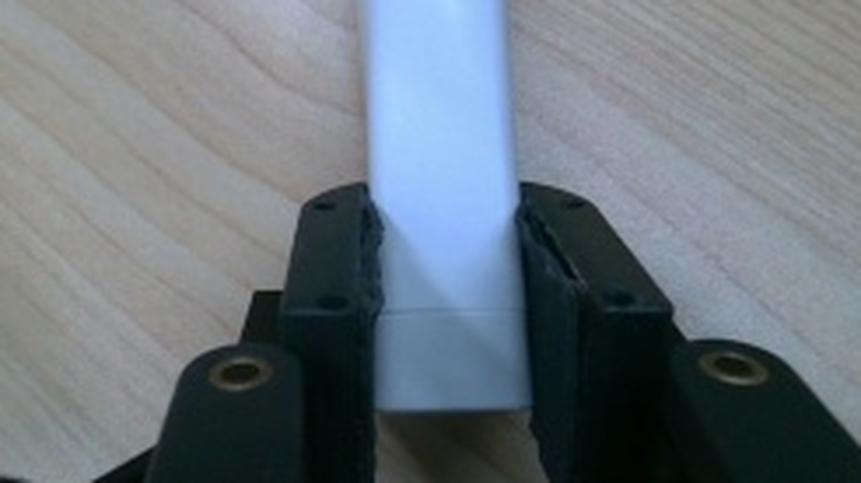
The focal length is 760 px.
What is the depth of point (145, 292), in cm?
11.3
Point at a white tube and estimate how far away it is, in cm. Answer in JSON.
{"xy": [435, 103], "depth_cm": 8.3}
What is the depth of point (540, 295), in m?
0.076
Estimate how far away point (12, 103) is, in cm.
12.3
